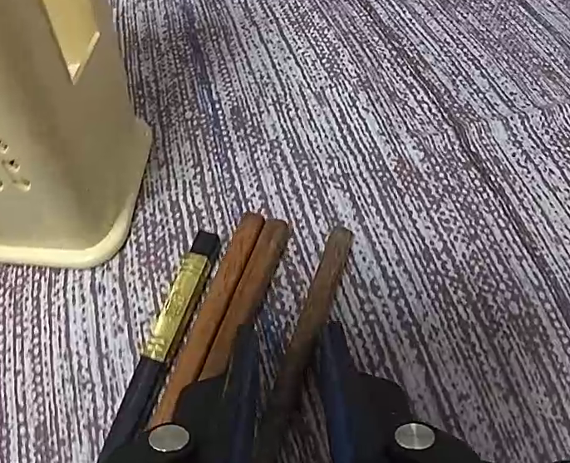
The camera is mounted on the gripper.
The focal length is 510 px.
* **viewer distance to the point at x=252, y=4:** 22.7 cm.
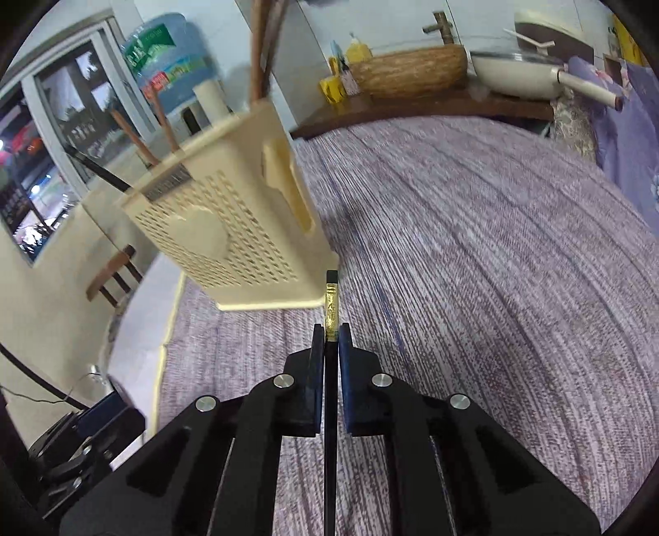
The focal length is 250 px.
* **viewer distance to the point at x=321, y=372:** 8.8 cm.
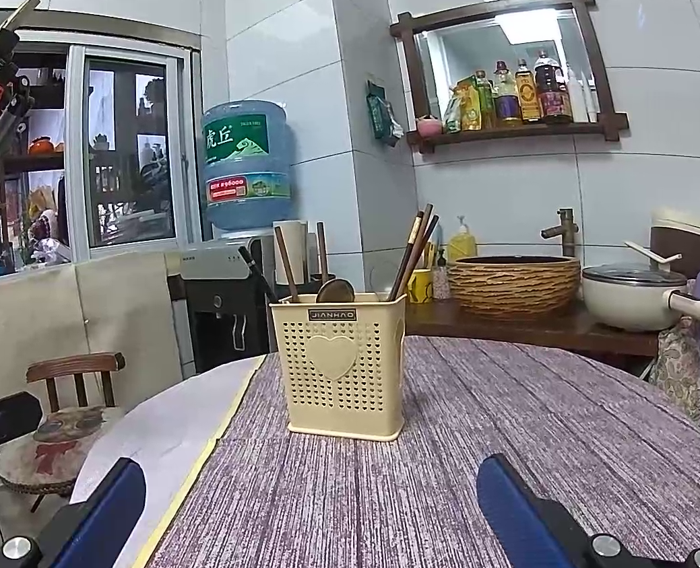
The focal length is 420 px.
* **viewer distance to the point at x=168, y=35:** 115.7 cm.
